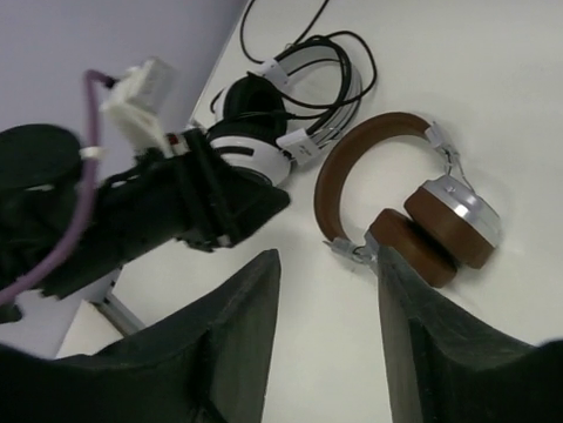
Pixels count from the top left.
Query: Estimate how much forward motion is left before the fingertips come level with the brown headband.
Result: about 10.9 inches
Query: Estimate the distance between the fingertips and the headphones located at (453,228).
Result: about 8.4 inches
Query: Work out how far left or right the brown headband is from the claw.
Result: right: 2.3 inches
